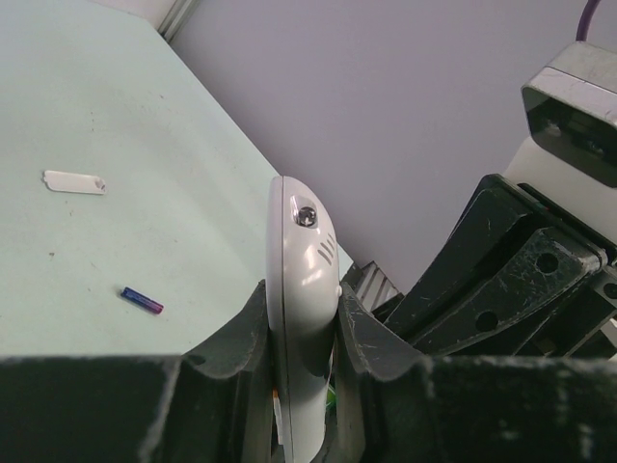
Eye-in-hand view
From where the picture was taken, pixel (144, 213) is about 47.0 centimetres away.
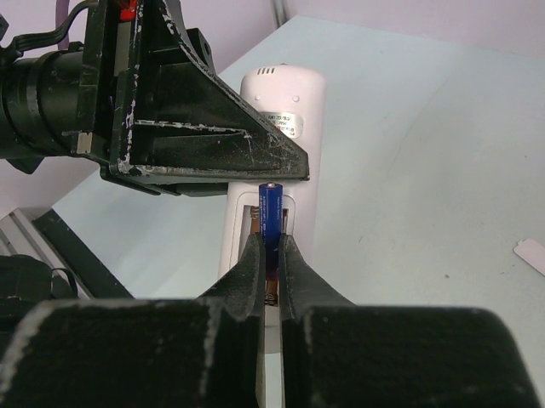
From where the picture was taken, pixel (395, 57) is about 61.6 centimetres away.
